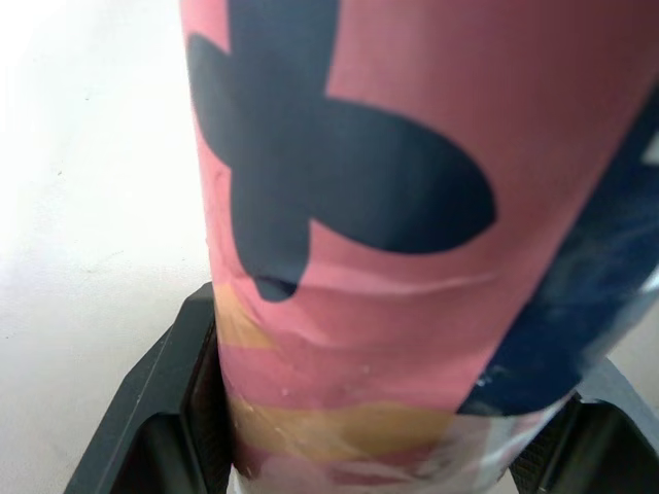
Can you tell me whether pixel 109,234 or pixel 265,77 is closer to the camera?
1) pixel 109,234 2) pixel 265,77

2) pixel 265,77

Range to pixel 123,157?
1) 7.3 cm 2) 22.0 cm 3) 12.7 cm 4) 38.3 cm

3) 12.7 cm

Work out how far pixel 239,454 is from the camera's viewpoint.
1) 6.8 cm 2) 3.3 cm 3) 1.6 cm

1) 6.8 cm

Depth ordering question: pixel 227,403 in front of pixel 119,288 relative to the camera?
1) Yes 2) No

1) Yes

How distant is pixel 119,288 from pixel 265,77?
1) 8.6 cm 2) 25.6 cm 3) 14.8 cm

1) 8.6 cm

What's the depth of pixel 102,148 in this frame?
1) 5.8 cm 2) 2.6 cm 3) 12.7 cm 4) 1.2 cm

3) 12.7 cm

